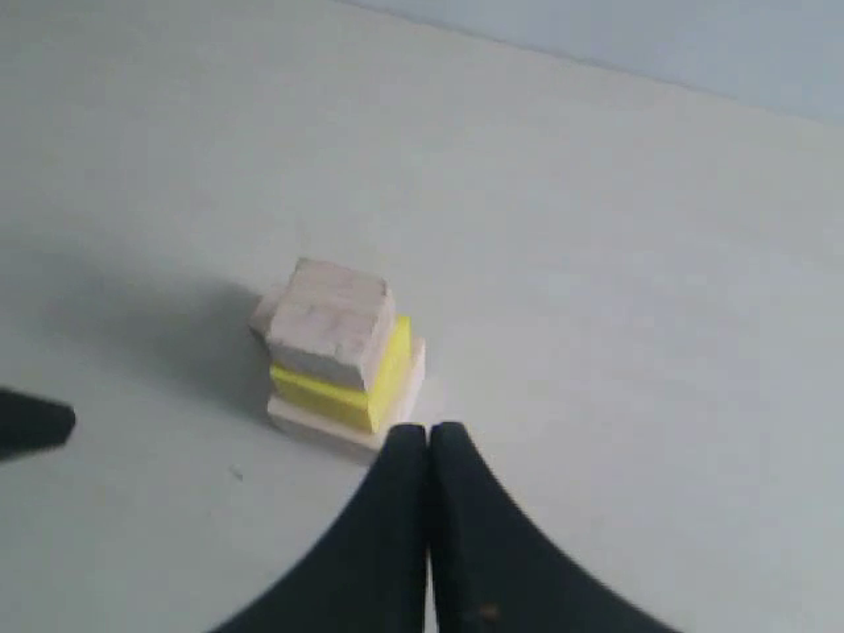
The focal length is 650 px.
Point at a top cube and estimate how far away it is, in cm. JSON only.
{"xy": [332, 322], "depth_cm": 32.6}
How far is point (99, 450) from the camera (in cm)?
48.7
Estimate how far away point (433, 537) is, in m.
0.103
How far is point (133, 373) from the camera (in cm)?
51.3
